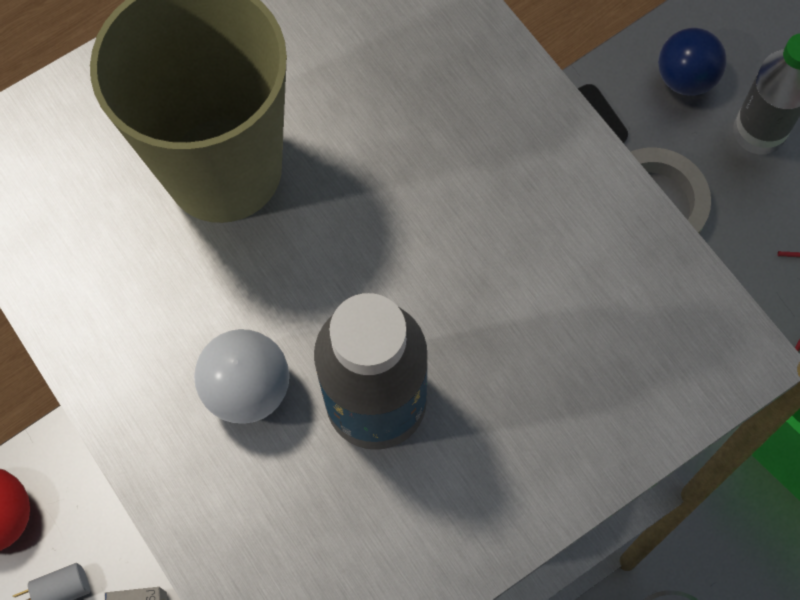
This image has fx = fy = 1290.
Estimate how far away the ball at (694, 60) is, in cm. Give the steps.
Real size ≈ 6.5 cm
Edge pixels: (658, 65), (726, 57)
Apparent size = √((726 - 658)² + (65 - 57)²) = 68 px
Depth = focal length × real size / apparent size = 1290 × 6.5 / 68 = 123.3 cm
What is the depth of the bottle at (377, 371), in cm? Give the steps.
Real size ≈ 4.6 cm
Edge pixels: (316, 371), (427, 371)
Apparent size = 427 - 316 = 111 px
Depth = focal length × real size / apparent size = 1290 × 4.6 / 111 = 53.5 cm
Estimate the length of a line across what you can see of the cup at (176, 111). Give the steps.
Real size ≈ 7.6 cm
Edge pixels: (104, 111), (283, 111)
Apparent size = 283 - 104 = 179 px
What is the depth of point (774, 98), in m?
1.19
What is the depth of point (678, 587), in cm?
114.2
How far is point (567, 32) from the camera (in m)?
2.32
